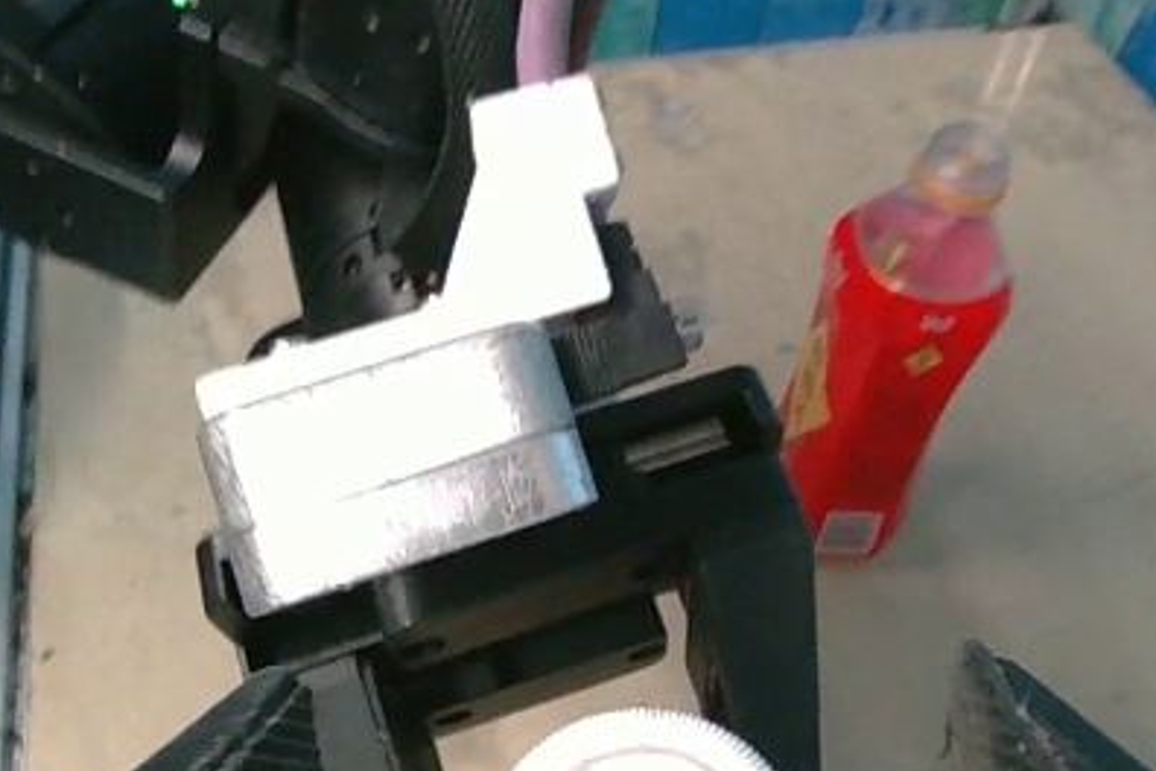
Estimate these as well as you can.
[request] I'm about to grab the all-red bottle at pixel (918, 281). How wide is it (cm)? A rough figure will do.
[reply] Just about 6 centimeters.
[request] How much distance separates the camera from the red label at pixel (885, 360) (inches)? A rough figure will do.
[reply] Roughly 16 inches from the viewpoint.
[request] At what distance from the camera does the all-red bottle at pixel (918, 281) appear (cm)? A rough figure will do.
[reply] 39 centimeters, roughly.
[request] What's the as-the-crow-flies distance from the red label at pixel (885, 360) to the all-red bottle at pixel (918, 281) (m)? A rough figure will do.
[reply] Somewhere around 0.03 meters.
